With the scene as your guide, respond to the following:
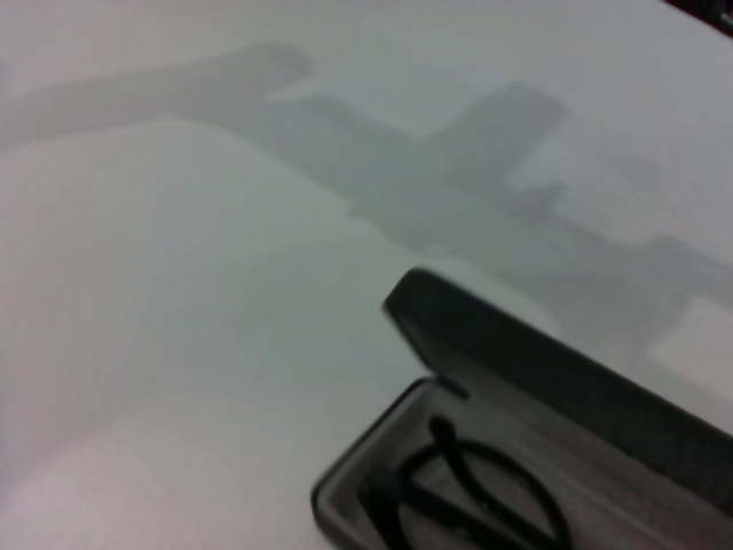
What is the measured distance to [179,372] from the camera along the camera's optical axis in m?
0.26

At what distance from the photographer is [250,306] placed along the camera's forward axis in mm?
279

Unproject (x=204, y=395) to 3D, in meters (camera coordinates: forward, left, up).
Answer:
(0.253, 0.062, -0.043)

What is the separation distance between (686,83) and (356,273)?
0.24 metres

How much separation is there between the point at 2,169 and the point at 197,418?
0.17 metres

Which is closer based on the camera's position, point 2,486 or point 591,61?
point 2,486

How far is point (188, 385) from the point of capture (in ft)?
0.84

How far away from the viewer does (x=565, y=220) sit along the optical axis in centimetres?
31.6

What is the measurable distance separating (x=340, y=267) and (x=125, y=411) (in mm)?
101

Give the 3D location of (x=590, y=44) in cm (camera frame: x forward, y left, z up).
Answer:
(41.5, -12.8, 13.8)

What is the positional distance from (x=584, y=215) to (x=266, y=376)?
16.3cm

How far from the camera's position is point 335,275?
0.954 feet

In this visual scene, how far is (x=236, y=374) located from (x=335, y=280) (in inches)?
2.28

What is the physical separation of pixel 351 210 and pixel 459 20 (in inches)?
7.18

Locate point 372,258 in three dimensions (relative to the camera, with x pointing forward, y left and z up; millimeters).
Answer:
(297, 1, 8)

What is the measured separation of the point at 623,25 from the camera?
0.43m

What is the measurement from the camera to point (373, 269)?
29.3cm

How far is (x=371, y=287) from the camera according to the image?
0.29m

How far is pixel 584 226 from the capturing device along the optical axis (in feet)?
1.03
